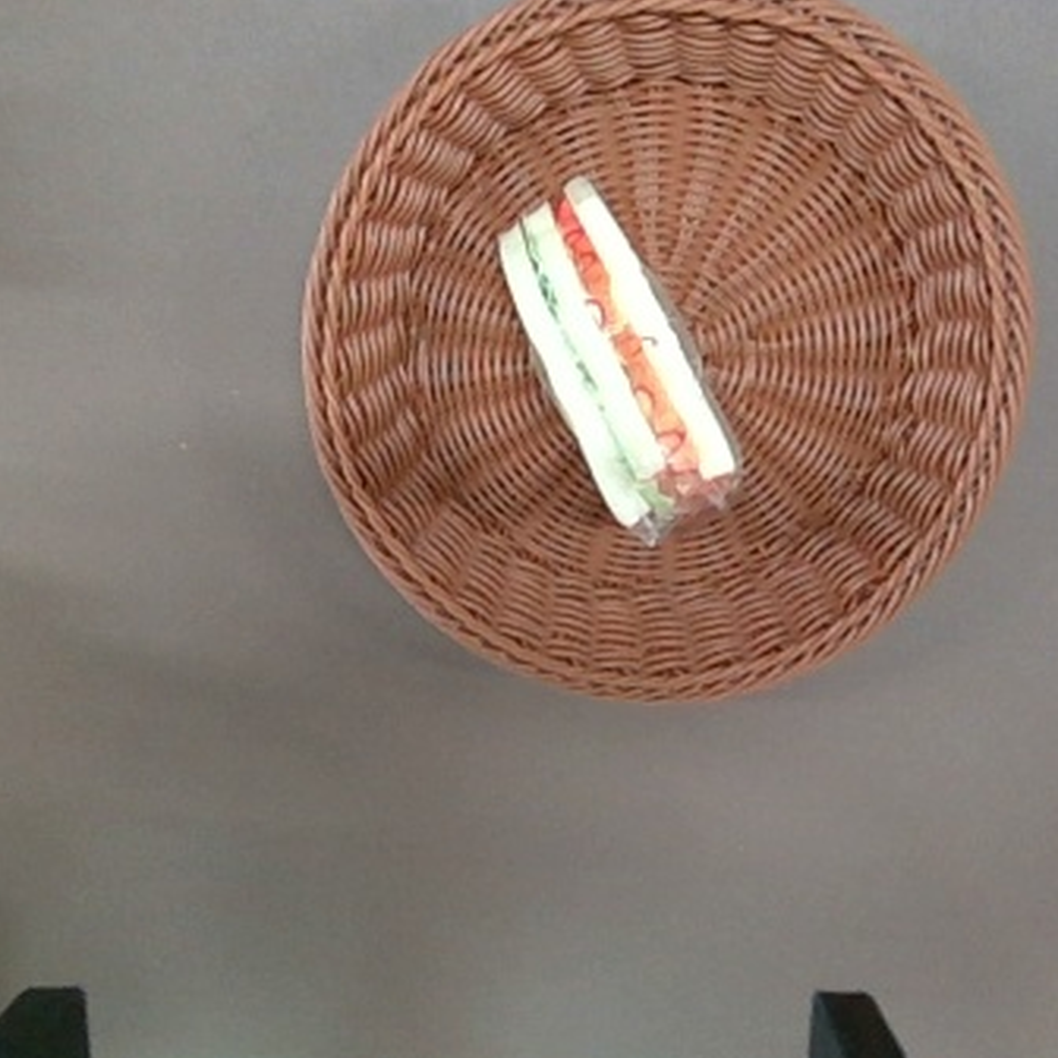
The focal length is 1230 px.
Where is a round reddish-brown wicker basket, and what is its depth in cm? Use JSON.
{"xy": [858, 508], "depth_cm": 54.6}
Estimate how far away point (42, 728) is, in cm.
61.9
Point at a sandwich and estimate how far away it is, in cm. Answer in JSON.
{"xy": [615, 360], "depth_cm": 45.8}
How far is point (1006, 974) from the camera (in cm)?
64.9
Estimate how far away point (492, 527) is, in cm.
56.3
